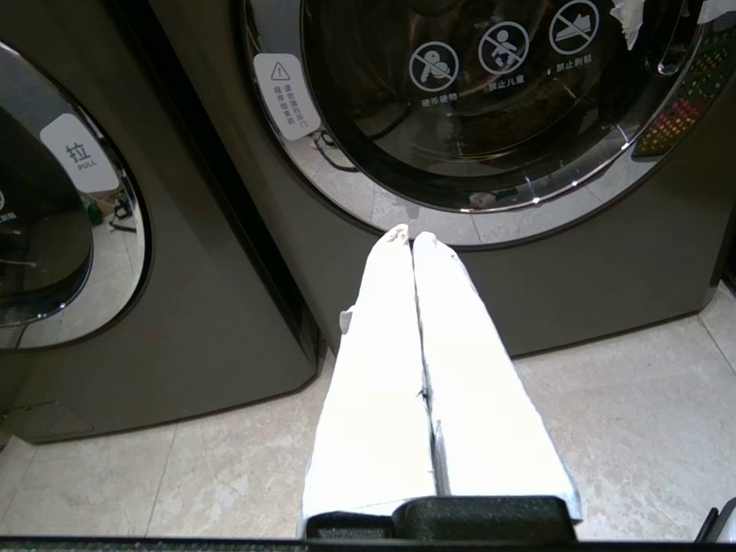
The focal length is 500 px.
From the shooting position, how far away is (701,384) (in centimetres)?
81.3

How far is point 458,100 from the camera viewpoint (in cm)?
57.5

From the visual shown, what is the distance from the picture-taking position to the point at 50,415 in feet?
3.086

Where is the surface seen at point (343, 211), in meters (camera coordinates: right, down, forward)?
(-0.032, -0.085, 0.651)

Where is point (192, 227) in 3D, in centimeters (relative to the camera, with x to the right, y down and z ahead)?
(-23.6, -6.5, 66.5)

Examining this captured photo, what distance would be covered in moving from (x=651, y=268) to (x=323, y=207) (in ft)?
1.747

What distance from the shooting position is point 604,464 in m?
0.773

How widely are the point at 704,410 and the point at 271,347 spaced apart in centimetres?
71.9

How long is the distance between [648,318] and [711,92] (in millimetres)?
420

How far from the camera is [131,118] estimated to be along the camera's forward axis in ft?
1.811

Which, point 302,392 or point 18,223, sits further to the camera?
point 302,392

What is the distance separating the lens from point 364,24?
0.508 meters

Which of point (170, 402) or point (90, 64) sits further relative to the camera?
point (170, 402)

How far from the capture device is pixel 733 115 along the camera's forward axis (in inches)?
24.07

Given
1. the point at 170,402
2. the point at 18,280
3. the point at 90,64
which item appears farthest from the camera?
the point at 170,402

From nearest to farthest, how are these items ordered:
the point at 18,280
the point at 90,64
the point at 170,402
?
the point at 90,64, the point at 18,280, the point at 170,402

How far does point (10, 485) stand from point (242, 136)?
0.986 meters

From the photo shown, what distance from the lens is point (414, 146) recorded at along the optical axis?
61.4cm

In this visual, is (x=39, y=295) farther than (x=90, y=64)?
Yes

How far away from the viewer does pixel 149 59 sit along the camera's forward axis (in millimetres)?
528

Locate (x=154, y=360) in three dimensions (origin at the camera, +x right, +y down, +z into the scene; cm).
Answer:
(-36.6, 14.6, 84.4)

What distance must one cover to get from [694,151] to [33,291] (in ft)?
3.030

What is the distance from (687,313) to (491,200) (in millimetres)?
493
